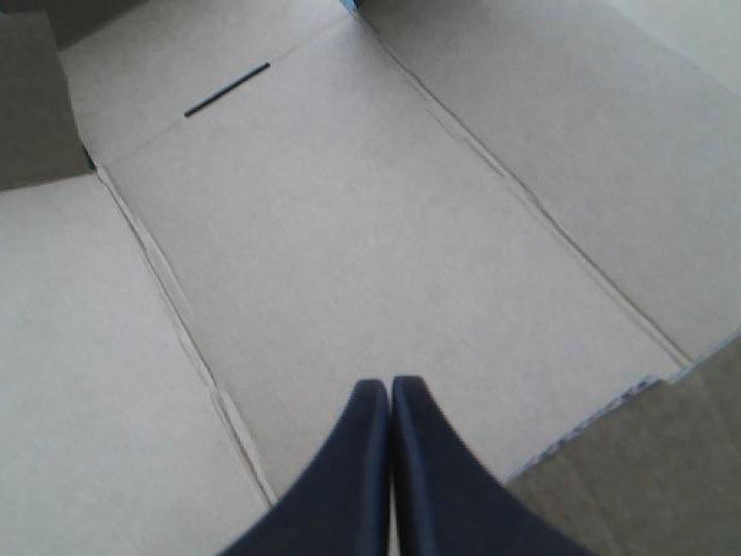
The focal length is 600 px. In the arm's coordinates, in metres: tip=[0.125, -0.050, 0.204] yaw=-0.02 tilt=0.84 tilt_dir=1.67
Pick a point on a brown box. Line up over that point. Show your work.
Brown box: at (364, 221)
Where the gripper would land: (436, 499)
Gap right in the picture ≈ -0.029 m
Gap up in the picture ≈ 0.132 m
Picture right, in the arm's axes = (cos(yaw), sin(yaw)) = (cos(-0.02), sin(-0.02)) = (1.000, -0.020)
Picture up, in the arm's axes = (-sin(yaw), cos(yaw)) = (0.020, 1.000)
Move = gap right * picture right + gap up * picture up = -0.029 * (1.000, -0.020) + 0.132 * (0.020, 1.000) = (-0.026, 0.133) m
Target = tip + move = (0.125, -0.050) + (-0.026, 0.133) = (0.099, 0.083) m
Distance to move = sqrt((-0.026)^2 + 0.133^2) = 0.136 m
Already lined up (within 0.02 m)? 0.136 >= 0.02, so no
